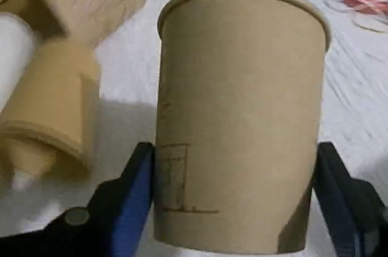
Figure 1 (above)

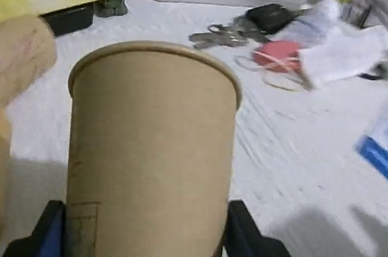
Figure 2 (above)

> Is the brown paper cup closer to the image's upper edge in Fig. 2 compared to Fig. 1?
No.
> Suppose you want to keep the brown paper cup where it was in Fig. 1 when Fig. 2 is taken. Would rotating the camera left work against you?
No.
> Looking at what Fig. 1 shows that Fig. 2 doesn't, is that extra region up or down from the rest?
Down.
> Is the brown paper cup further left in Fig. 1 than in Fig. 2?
No.
